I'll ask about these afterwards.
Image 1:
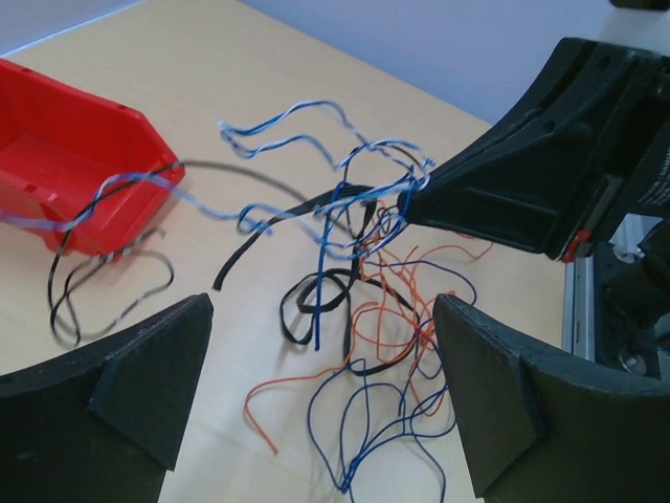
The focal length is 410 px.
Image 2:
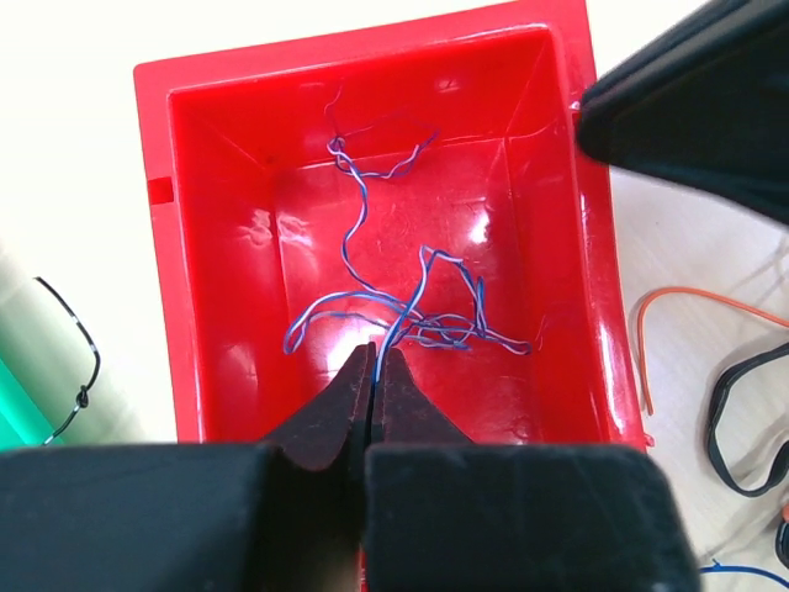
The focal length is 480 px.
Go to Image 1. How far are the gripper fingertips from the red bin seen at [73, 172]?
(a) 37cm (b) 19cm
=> a
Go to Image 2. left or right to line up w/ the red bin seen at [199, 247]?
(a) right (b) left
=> b
